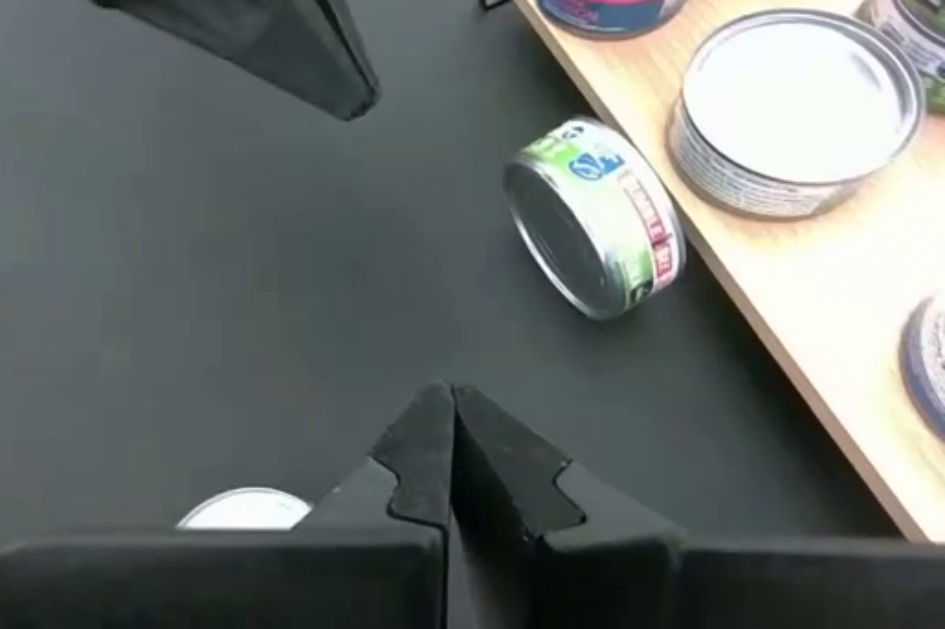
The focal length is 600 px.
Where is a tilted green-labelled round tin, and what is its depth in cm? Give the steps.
Location: (599, 217)
Opposite edges: (543, 137), (647, 297)
Size in pixels = sqrt((647 - 543)^2 + (297 - 137)^2) = 191 px
Actual size ≈ 7.9 cm
Distance from the camera = focal length * actual size / size in pixels = 600 * 7.9 / 191 = 24.8 cm
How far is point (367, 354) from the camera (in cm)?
30.1
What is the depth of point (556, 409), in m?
0.277
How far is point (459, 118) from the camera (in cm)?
34.6
